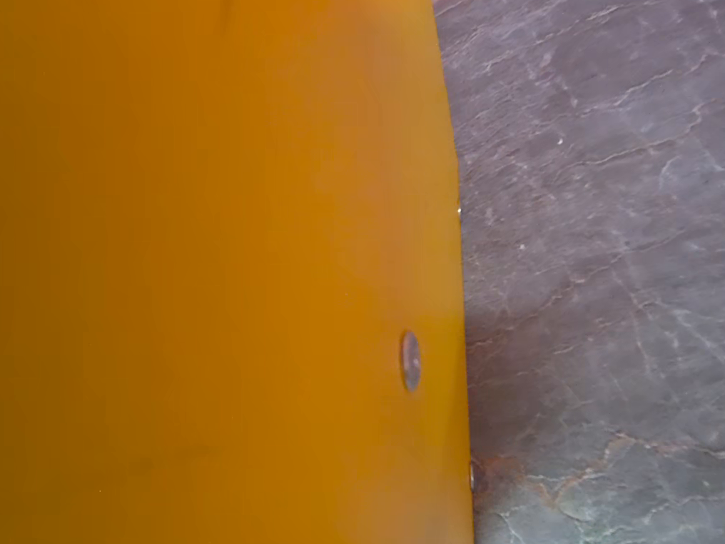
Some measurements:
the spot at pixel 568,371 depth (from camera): 221 mm
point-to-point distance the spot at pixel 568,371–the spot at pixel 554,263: 51 mm
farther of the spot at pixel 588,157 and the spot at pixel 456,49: the spot at pixel 456,49
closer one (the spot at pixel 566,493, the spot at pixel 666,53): the spot at pixel 566,493
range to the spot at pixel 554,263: 246 mm
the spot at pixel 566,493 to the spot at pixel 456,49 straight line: 255 mm
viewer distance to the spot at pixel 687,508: 187 mm
